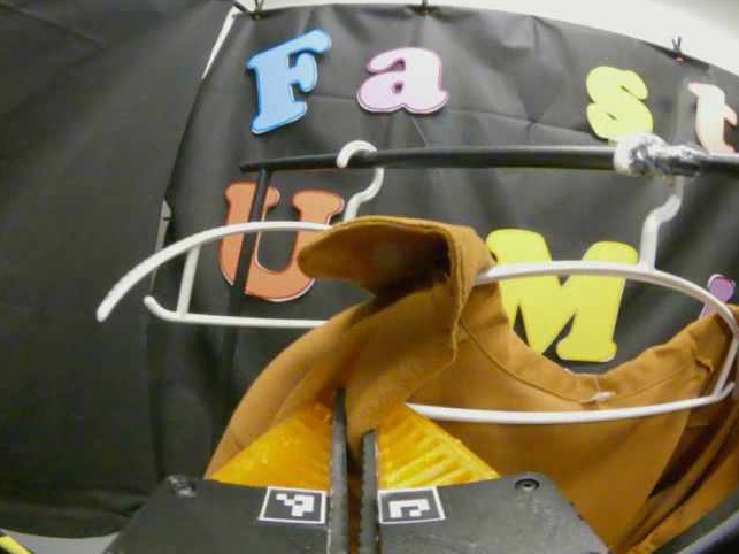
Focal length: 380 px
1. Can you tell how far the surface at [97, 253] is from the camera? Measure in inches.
25.9 inches
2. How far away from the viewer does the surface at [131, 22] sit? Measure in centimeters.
53.9 centimeters
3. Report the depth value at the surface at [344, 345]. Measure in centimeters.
14.6 centimeters
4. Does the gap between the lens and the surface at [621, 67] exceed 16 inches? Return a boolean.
true
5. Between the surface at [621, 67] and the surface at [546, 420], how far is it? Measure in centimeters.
93.0 centimeters
